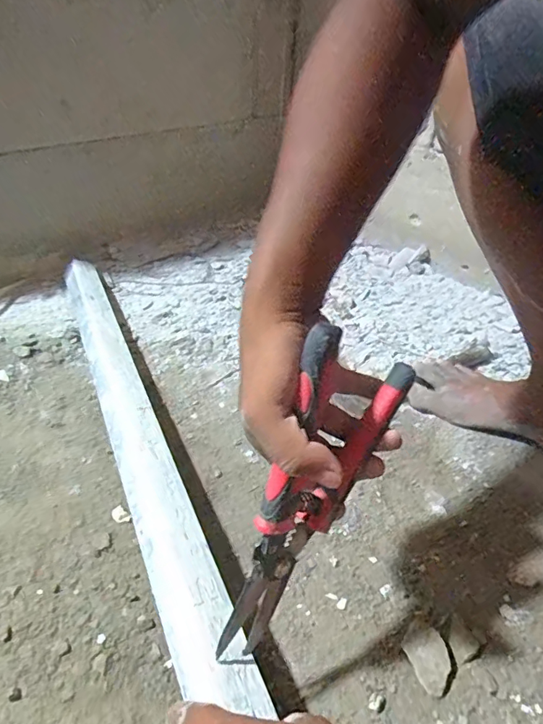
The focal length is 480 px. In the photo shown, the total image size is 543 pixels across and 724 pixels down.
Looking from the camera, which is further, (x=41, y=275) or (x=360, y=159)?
(x=41, y=275)

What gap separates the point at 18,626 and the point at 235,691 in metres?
0.188

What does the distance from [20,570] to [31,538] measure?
3.1 cm

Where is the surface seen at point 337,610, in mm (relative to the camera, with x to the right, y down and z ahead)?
(54, 201, 386)

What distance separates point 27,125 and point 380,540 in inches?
25.11

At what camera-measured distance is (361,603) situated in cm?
39.2

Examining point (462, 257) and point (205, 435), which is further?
point (462, 257)

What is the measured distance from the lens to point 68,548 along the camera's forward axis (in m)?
0.417

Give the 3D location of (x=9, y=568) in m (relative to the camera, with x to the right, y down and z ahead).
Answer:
(-0.221, 0.174, 0.402)

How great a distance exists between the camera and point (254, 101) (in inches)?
37.52

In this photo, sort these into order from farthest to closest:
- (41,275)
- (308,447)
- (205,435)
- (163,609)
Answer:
(41,275), (205,435), (163,609), (308,447)

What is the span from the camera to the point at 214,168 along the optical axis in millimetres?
971

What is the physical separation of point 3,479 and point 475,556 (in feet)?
1.499

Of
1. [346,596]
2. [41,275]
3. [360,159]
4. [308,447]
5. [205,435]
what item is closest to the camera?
[308,447]

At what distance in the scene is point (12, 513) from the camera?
1.452ft

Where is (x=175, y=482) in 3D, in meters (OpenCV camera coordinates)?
(-0.084, 0.105, 0.416)

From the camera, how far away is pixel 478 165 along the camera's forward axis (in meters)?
0.428

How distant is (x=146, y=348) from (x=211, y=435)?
0.613ft

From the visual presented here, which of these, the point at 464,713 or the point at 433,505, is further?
the point at 433,505

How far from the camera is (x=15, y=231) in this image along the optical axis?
712 mm

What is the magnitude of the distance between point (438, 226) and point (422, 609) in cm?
67.4

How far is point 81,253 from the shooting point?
0.802 m

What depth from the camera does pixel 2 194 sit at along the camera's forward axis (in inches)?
26.47
